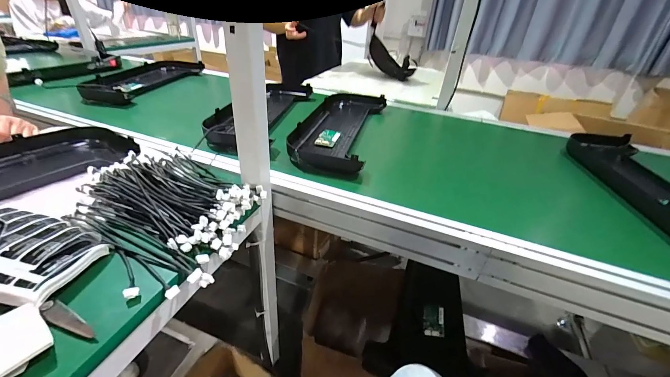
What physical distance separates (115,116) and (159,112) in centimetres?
11.6

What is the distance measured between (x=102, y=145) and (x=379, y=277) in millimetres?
929

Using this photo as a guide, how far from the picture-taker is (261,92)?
0.45 meters

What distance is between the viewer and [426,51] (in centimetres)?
259.9

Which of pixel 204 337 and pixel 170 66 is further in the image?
pixel 170 66

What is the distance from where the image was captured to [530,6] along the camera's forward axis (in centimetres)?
216.2

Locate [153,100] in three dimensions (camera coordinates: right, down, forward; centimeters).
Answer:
(-57.5, -27.9, 92.4)

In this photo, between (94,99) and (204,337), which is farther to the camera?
(204,337)

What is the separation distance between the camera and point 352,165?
594 mm

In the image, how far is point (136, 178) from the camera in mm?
503

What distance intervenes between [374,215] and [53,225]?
471 millimetres

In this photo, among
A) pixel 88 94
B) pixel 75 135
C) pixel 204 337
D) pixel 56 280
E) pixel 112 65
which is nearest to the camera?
pixel 56 280

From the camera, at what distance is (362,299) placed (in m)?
1.13

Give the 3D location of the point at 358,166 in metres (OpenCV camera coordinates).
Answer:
(0.047, -0.045, 0.592)

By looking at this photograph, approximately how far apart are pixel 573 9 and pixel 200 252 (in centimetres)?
285.4

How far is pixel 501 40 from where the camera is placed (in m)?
2.36

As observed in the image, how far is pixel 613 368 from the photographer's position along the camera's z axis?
101.3 cm

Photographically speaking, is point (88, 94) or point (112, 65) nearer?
point (88, 94)

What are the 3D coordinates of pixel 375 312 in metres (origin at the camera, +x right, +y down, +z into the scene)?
(0.152, 0.468, 1.103)

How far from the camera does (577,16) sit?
6.857 ft

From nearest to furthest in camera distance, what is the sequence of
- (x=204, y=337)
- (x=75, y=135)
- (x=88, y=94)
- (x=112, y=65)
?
1. (x=75, y=135)
2. (x=88, y=94)
3. (x=204, y=337)
4. (x=112, y=65)

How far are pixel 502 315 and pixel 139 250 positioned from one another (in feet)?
4.83

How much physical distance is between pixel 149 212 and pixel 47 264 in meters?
0.13
